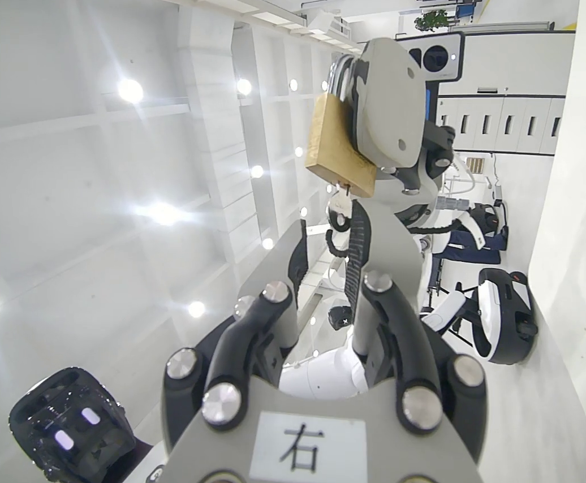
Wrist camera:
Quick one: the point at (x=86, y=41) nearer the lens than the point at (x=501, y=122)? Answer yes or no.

No.

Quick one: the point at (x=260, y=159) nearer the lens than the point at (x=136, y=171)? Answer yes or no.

No.

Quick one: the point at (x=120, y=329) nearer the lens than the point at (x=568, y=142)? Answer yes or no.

No.

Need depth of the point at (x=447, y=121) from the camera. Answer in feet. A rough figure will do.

5 feet.

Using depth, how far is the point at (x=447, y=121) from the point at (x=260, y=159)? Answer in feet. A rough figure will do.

14 feet.

